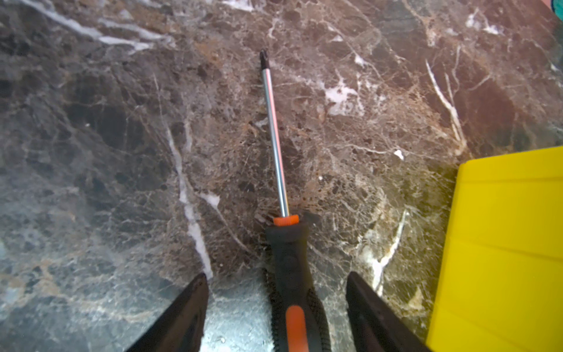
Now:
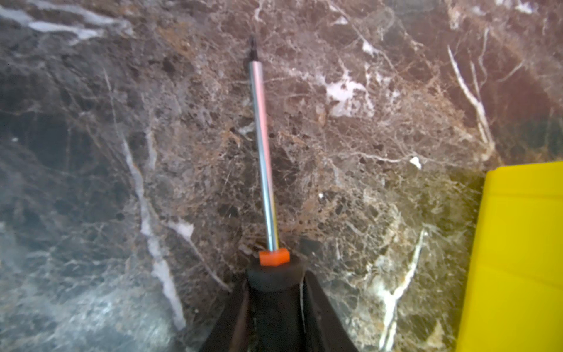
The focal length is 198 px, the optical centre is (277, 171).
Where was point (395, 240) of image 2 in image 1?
[381, 217]
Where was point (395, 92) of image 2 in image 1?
[381, 97]
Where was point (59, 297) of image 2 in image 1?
[117, 247]
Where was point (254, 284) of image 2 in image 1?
[272, 239]
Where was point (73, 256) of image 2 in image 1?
[128, 216]
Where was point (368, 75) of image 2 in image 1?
[359, 82]
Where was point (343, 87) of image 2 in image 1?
[339, 91]
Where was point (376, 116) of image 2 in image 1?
[366, 115]
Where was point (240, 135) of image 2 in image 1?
[256, 127]
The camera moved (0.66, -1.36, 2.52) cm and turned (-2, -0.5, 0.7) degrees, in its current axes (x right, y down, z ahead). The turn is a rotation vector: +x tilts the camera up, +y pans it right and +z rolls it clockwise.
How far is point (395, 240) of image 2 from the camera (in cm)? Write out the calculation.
Match in image 1: (381, 217)
Lens distortion: small
With the camera's turn undone = (381, 217) rotated by (2, 0.5, -0.7) degrees = (383, 209)
Shift in y = 209 - 240 = -31 px
Pixels from centre = 209 - 171 = 38 px
Depth = (focal length * move down - pixels from centre * move ahead) / shift = (198 * (-1.36) - 38 * 2.52) / (-31) = (-269.28 - 95.76) / (-31) = -365.04 / (-31) = 11.8 cm
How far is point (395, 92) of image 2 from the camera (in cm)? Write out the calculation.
Match in image 1: (381, 97)
Lens distortion: small
With the camera's turn undone = (381, 97) rotated by (2, 0.5, -0.7) degrees = (384, 87)
Shift in x = 384 - 395 = -11 px
Pixels from centre = 384 - 277 = 107 px
Depth = (focal length * move right - pixels from centre * move ahead) / shift = (198 * 0.66 - 107 * 2.52) / (-11) = (130.68 - 269.64) / (-11) = -138.96 / (-11) = 12.6 cm
